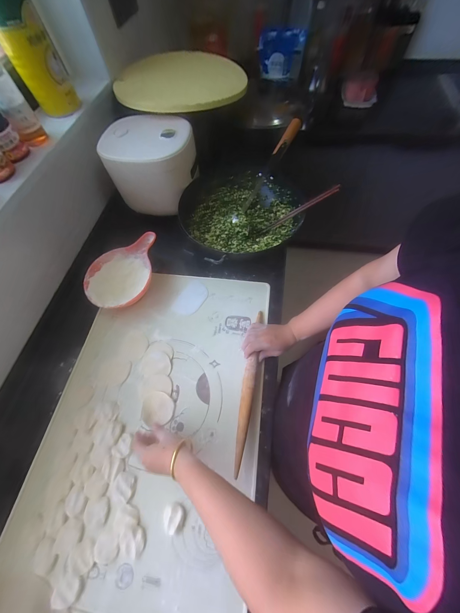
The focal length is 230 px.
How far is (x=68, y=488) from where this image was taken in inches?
16.80

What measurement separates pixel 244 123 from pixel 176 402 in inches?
34.21

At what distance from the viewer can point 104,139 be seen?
1.924 ft

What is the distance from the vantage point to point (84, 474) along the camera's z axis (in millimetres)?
438

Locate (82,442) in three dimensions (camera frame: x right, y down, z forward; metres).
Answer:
(-0.302, 0.279, 0.463)

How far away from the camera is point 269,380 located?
0.497 meters

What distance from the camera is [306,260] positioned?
1568 millimetres

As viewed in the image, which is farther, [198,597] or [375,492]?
[198,597]

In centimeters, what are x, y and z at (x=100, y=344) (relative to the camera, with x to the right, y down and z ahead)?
(-32.0, 9.3, 55.8)

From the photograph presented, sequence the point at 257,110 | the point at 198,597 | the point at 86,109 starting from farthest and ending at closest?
the point at 257,110, the point at 86,109, the point at 198,597

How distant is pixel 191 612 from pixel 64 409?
42.1 centimetres

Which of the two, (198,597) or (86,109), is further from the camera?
(86,109)

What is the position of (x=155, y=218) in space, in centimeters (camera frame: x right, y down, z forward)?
(-24.0, -28.4, 72.5)

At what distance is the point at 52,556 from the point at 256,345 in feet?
1.680

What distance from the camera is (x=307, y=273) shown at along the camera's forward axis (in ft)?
5.244

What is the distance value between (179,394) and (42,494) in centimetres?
29.8

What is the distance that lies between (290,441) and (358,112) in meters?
1.373

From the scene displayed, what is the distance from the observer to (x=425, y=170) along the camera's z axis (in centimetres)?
109.7

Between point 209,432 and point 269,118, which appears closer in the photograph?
point 209,432

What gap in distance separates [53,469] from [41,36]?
0.918m

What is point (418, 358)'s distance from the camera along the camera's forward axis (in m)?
0.181

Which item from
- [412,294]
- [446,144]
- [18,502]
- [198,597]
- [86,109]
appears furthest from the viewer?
[446,144]

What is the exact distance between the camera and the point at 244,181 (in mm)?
707
